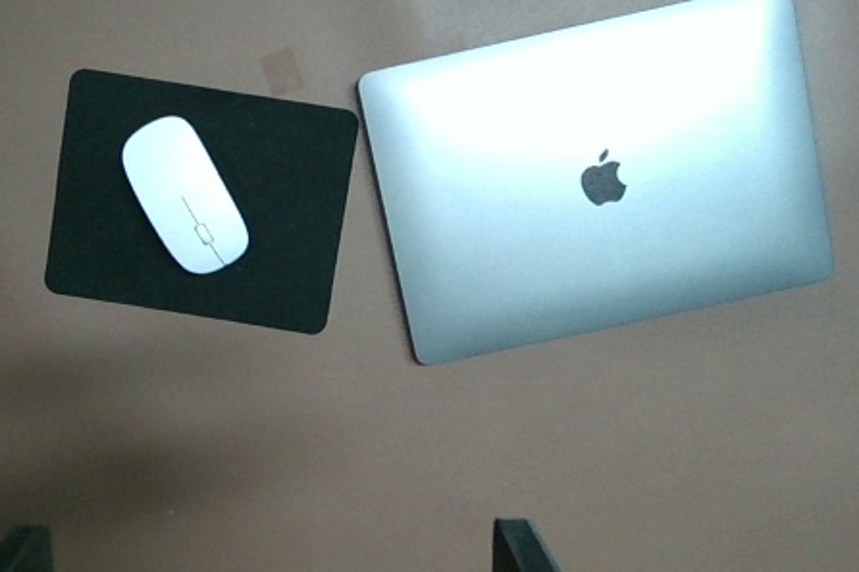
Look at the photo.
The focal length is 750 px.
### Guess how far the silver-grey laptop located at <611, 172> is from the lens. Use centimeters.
About 51.7 cm

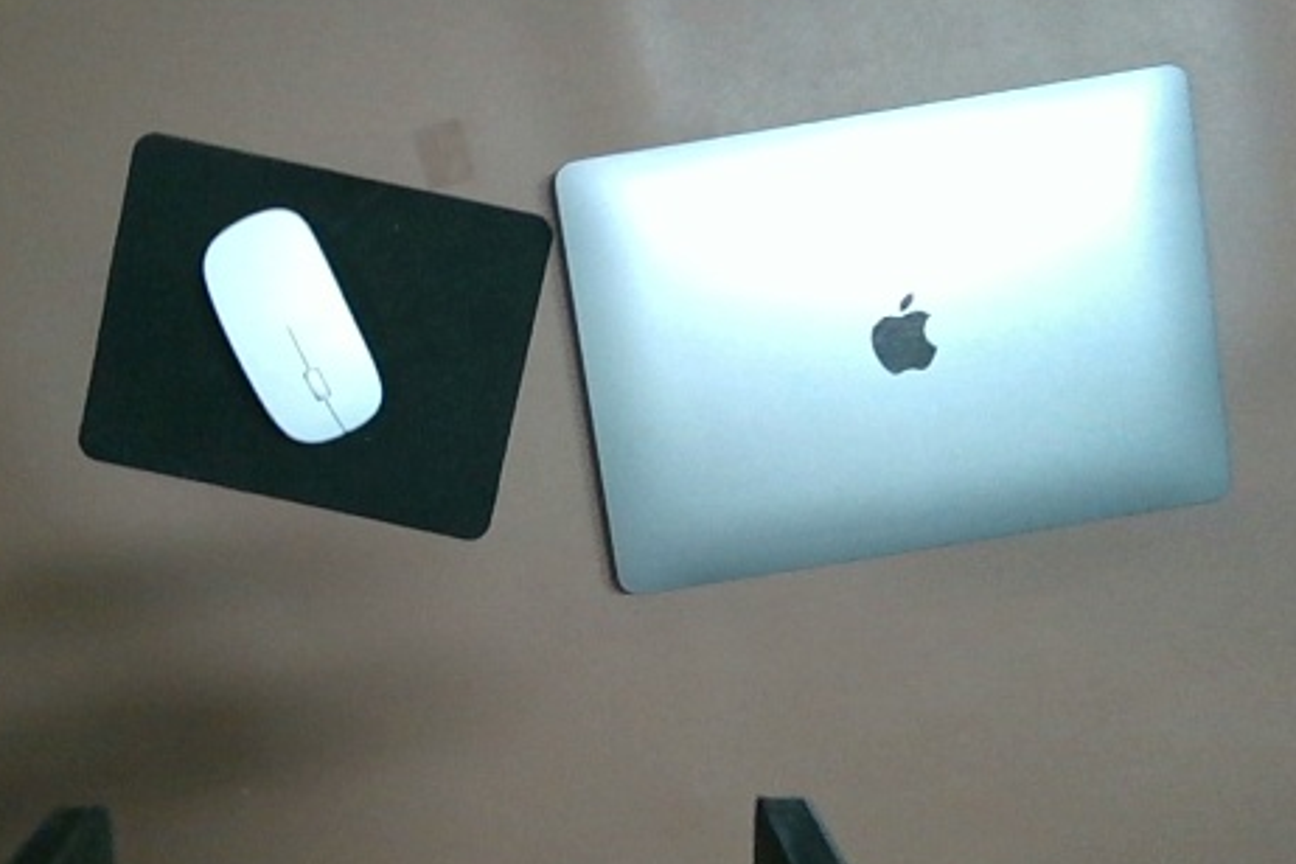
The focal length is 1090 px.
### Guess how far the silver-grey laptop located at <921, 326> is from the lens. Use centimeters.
About 51.7 cm

